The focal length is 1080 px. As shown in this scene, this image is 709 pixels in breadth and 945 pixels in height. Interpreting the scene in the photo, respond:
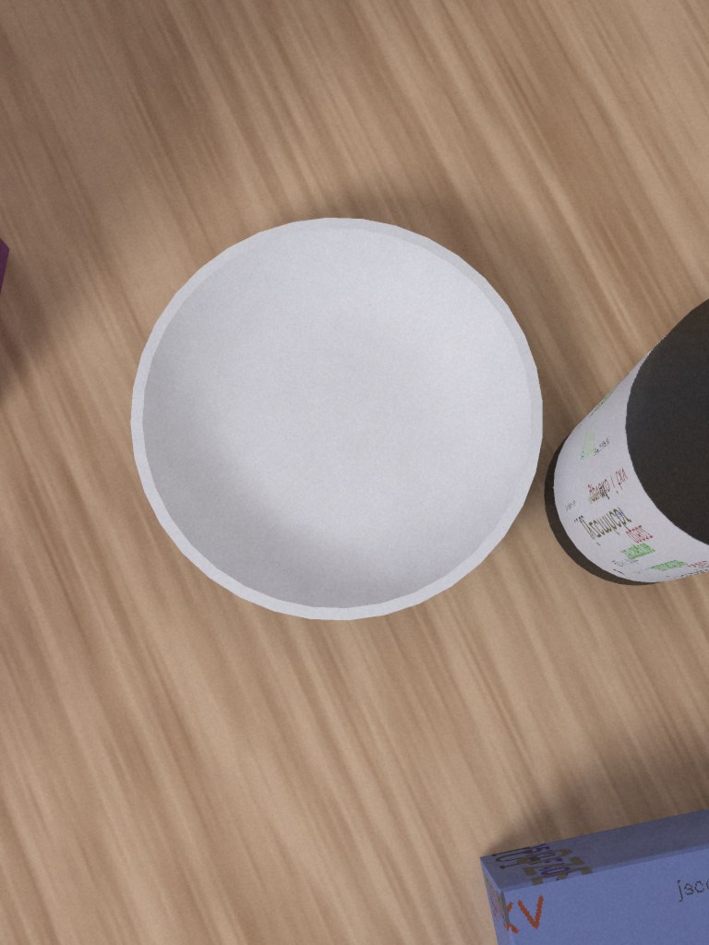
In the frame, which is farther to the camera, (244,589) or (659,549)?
(244,589)

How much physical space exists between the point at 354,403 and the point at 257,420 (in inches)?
1.06

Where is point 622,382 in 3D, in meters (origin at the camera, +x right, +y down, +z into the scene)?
(0.056, -0.019, 0.224)

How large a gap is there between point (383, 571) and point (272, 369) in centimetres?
6.4

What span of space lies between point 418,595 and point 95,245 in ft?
0.447

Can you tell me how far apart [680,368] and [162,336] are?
143 mm

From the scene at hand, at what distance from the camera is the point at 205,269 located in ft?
0.926

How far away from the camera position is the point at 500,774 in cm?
28.2

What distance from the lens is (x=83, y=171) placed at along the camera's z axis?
310 millimetres

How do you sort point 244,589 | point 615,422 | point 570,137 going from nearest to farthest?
point 615,422, point 244,589, point 570,137

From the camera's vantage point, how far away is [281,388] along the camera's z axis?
295 millimetres

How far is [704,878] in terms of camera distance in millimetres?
241

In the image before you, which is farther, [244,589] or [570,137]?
[570,137]

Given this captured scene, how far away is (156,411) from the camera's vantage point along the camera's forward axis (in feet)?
0.920

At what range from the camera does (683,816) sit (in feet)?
0.908

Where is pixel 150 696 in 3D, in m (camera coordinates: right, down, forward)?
(-0.054, 0.059, 0.285)

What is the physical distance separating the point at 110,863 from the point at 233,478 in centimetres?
10.5

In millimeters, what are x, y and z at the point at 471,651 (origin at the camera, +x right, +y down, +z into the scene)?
(31, 48, 287)

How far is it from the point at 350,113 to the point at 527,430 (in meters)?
0.111

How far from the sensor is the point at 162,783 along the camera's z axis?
0.282 meters

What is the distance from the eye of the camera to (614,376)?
30.0cm

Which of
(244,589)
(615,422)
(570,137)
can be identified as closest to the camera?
(615,422)

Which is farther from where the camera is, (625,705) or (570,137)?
(570,137)
